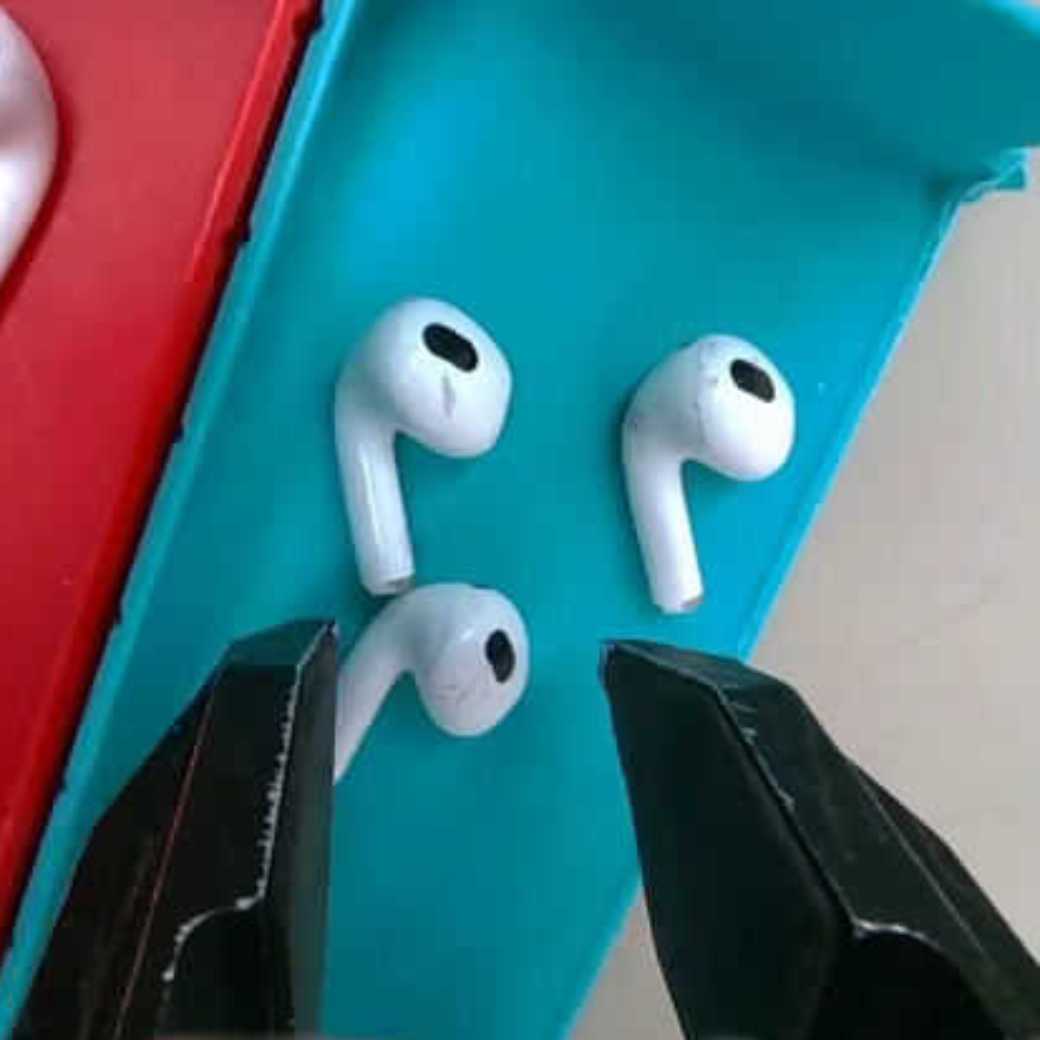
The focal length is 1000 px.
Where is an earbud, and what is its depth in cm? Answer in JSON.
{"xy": [454, 663], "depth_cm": 10.9}
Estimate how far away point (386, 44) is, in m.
0.101
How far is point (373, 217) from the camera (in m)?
0.105
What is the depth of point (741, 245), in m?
0.113
